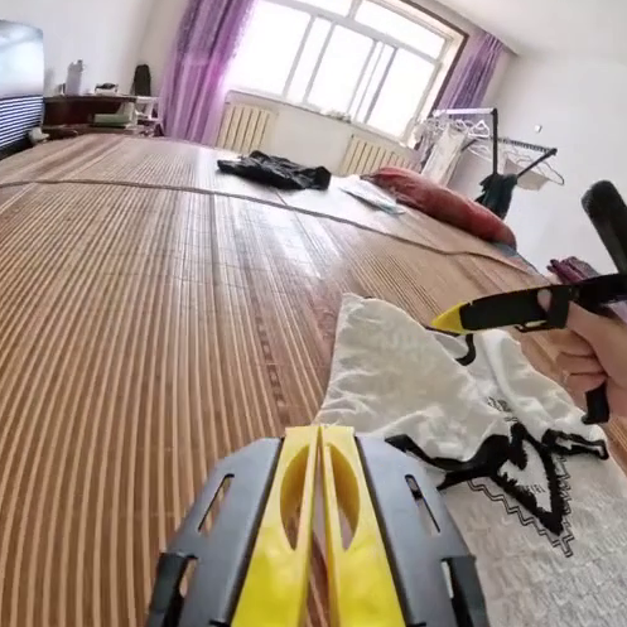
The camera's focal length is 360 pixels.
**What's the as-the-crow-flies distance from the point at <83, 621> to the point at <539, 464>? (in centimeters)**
Around 53.9 cm, point to point.

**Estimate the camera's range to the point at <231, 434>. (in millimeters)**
The camera is 300 mm from the point at <231, 434>.

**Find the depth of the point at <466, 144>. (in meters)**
It's roughly 3.361 m from the lens.

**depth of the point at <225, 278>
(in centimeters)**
55.1 cm.

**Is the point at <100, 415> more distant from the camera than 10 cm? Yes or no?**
yes

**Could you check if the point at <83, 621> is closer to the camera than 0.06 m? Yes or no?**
no

